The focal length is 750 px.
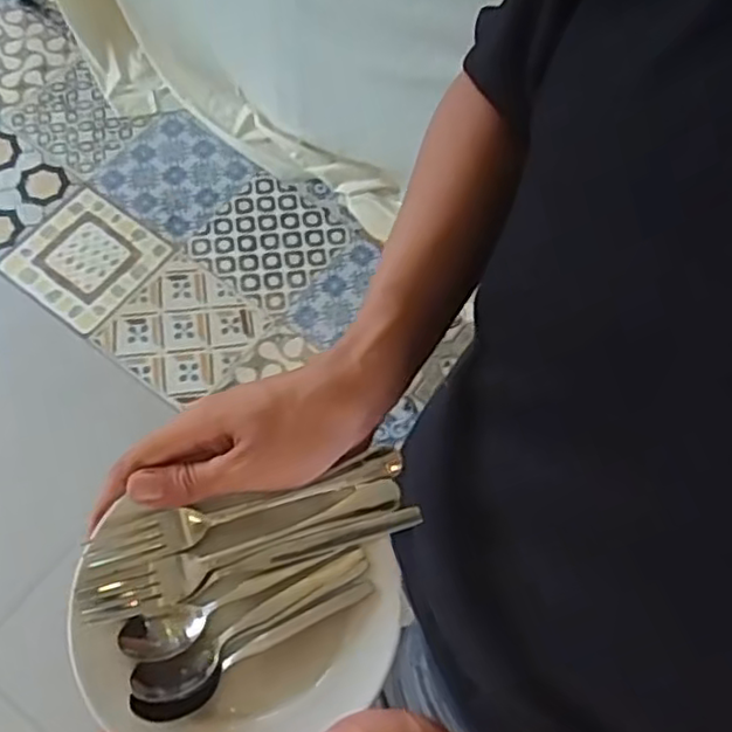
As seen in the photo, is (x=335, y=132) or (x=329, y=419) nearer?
(x=329, y=419)

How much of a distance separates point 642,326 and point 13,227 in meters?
1.66

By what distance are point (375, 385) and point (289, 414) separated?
0.166 ft

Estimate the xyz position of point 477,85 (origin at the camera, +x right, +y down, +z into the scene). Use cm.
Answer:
(7.1, -17.7, 47.5)

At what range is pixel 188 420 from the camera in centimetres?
41.1

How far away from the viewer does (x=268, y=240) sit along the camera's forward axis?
71.01 inches

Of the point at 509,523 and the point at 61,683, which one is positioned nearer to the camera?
the point at 509,523

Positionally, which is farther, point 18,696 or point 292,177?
point 292,177

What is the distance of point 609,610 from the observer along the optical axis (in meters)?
0.50

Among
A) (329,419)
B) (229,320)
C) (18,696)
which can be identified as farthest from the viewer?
(229,320)

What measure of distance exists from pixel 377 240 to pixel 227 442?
4.754 ft

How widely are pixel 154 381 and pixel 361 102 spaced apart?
73.3 cm

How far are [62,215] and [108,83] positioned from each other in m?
0.41

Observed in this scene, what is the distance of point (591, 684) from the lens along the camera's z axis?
47.8 centimetres

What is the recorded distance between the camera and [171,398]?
1.62m

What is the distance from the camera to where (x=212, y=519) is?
41.5cm

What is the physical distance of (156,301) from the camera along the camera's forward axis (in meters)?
1.72

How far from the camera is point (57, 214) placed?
5.913ft

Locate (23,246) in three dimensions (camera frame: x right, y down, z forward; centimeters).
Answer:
(-79.4, -27.8, 174.4)

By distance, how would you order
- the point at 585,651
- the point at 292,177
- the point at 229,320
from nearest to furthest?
the point at 585,651 < the point at 229,320 < the point at 292,177

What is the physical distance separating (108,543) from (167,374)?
4.188ft

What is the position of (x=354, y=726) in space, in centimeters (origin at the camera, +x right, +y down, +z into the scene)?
(-0.5, 17.1, 35.7)

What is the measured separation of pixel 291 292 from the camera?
1.76 meters
